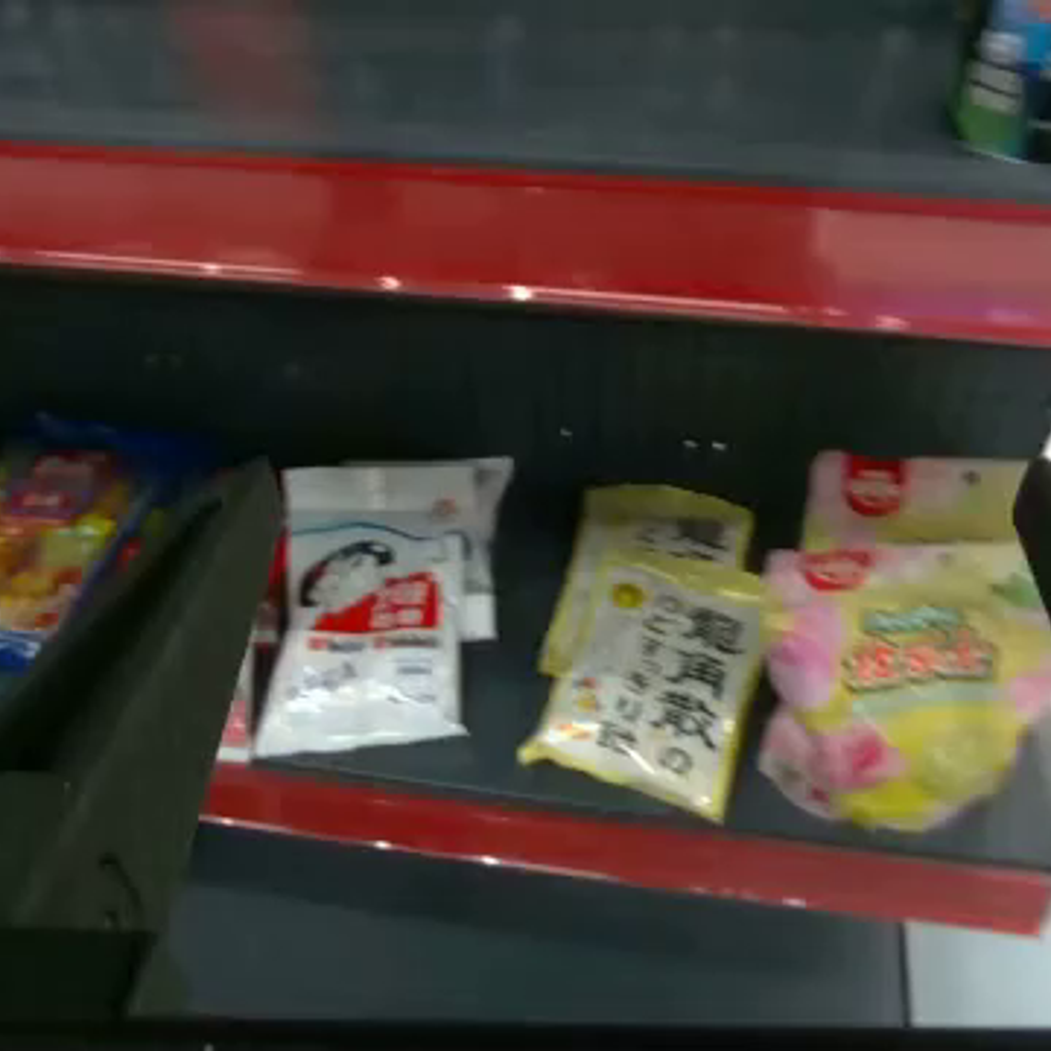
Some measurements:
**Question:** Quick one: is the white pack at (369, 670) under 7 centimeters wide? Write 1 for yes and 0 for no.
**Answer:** 0

